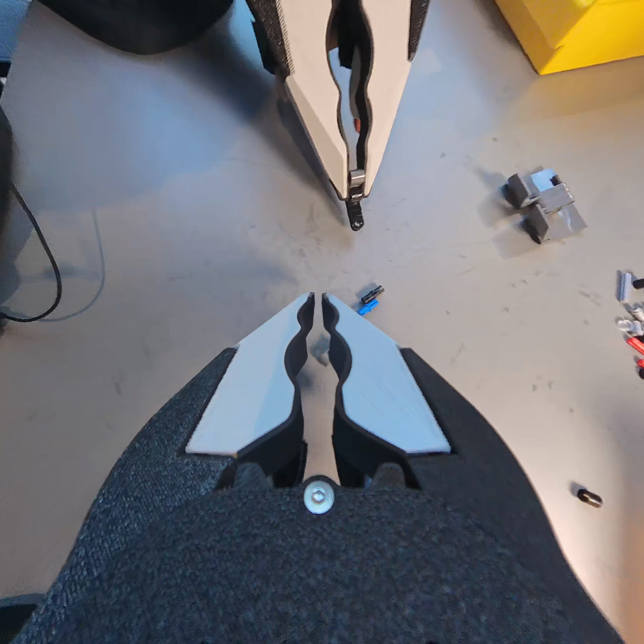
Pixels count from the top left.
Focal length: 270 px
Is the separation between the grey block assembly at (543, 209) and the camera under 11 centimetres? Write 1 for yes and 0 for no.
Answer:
0
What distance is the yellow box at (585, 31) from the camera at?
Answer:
about 20.7 centimetres
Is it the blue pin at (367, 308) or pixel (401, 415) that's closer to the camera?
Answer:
pixel (401, 415)
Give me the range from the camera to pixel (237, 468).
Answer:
about 6.1 centimetres
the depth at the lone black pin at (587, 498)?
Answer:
about 15.9 centimetres
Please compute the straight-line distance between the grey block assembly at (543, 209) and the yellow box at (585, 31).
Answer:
about 14.6 centimetres
